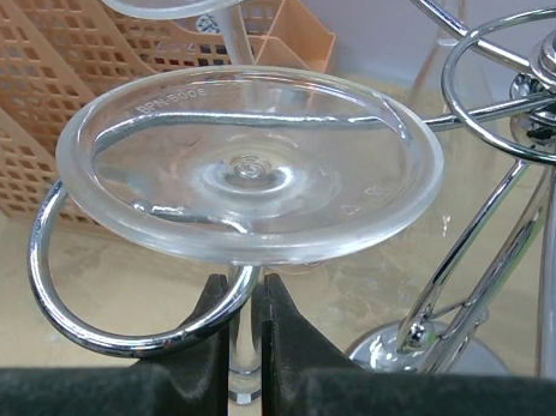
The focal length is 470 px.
camera depth of the surface at x=5, y=58:
434 mm
farther from viewpoint the surface at x=47, y=351 vs the surface at x=508, y=397:
The surface at x=47, y=351
measured distance the surface at x=195, y=297 to the surface at x=508, y=397:
434 mm
depth to the surface at x=507, y=339:
398 mm
line length the surface at x=491, y=314 to the surface at x=398, y=237:
109 mm
straight-line distance the surface at x=47, y=351 to the surface at x=507, y=339:
413 mm
the surface at x=195, y=297 camera range:
450 mm
